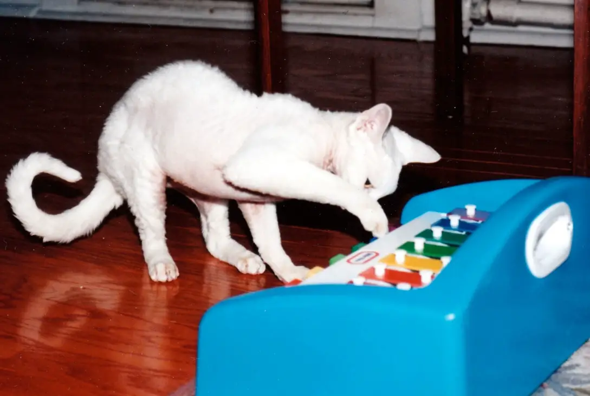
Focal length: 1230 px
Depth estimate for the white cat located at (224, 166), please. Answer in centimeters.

177.2 cm

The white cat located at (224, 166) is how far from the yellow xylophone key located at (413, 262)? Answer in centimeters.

35.8 cm

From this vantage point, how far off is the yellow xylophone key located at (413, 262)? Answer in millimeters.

1550 mm

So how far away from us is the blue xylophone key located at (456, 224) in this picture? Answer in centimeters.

167.0 cm

